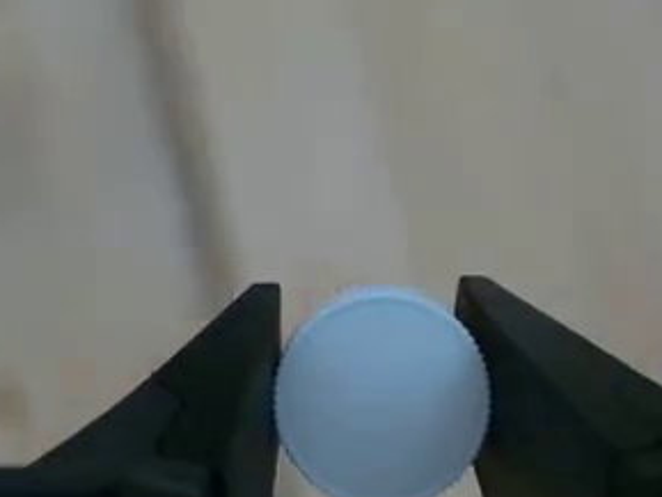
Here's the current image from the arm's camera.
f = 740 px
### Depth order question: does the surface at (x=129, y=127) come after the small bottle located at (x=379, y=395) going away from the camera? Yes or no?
Yes

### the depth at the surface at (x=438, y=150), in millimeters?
235 millimeters

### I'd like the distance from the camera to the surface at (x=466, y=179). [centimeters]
23.7 centimeters

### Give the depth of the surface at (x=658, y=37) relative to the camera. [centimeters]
25.6 centimeters

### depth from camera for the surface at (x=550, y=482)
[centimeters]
7.7 centimeters

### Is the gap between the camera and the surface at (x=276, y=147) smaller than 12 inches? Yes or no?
Yes

